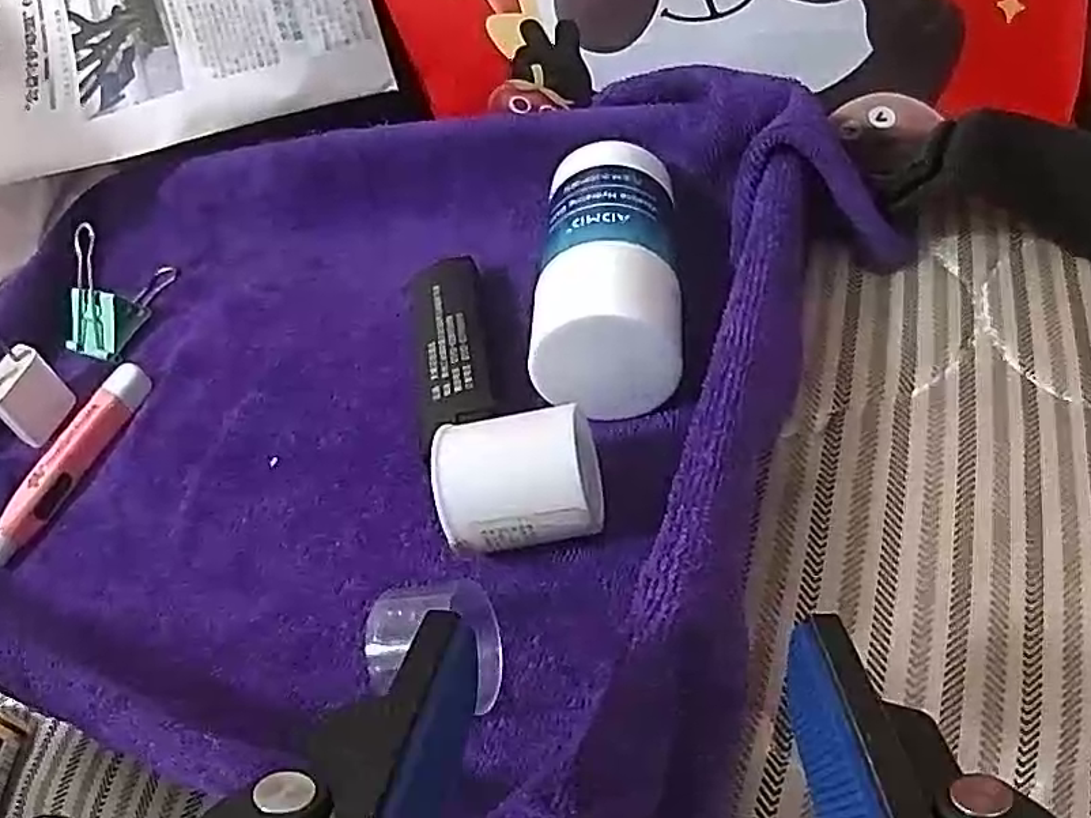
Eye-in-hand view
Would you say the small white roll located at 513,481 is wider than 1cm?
yes
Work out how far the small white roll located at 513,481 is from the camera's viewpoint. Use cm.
16.6cm
